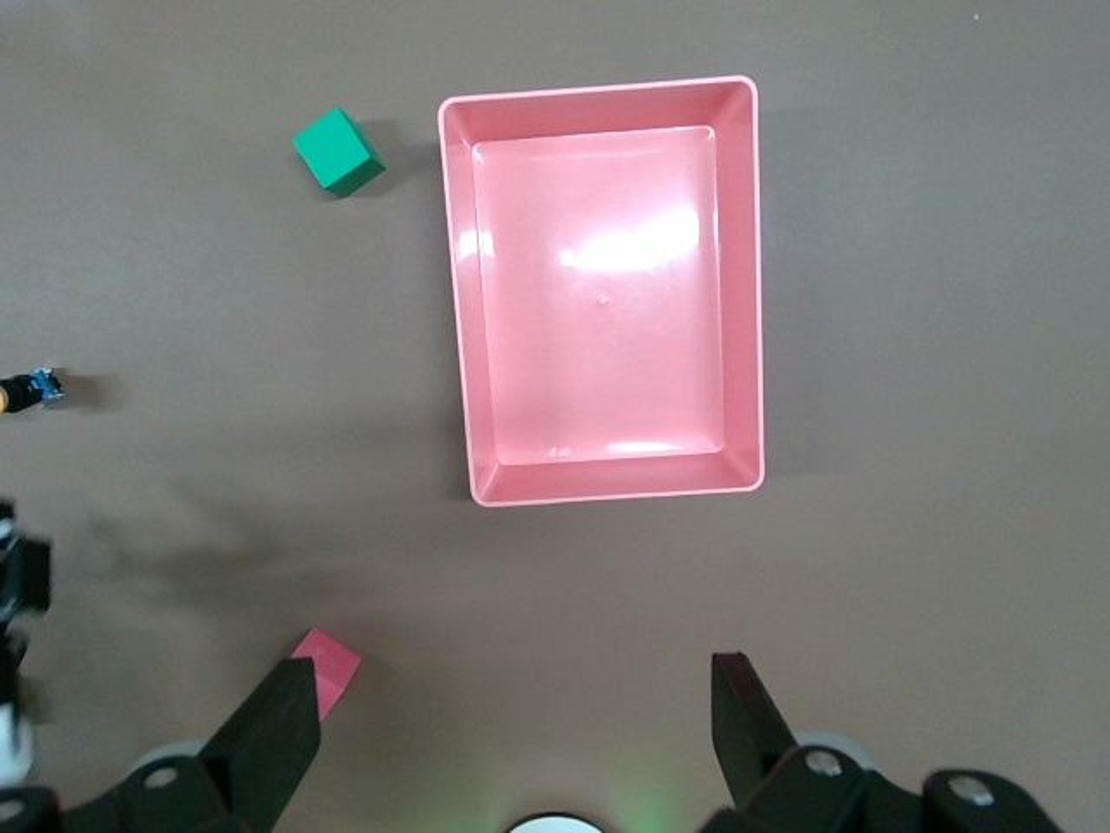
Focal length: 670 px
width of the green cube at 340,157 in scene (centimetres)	5
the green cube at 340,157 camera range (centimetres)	56
